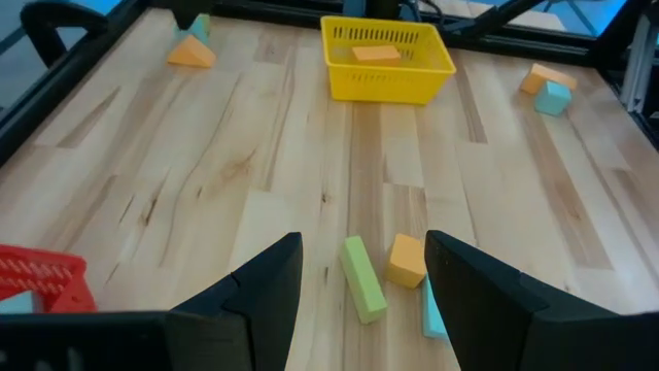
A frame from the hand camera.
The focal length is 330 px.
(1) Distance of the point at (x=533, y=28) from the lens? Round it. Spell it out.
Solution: fifty-five centimetres
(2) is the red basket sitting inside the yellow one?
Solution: no, the red basket is off on the left, separate from the yellow one.
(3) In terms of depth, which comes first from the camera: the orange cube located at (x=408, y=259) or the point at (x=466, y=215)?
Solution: the orange cube located at (x=408, y=259)
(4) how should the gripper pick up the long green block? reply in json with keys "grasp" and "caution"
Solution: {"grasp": "close the fingers across its narrow sides, near the middle", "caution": "avoid bumping the orange and blue blocks beside it"}
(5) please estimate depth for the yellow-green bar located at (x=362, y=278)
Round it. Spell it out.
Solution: twenty-five centimetres
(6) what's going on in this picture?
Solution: a black two-fingered gripper is over a wooden tabletop with colored blocks scattered around, plus a yellow basket at the back and a red one on the left.
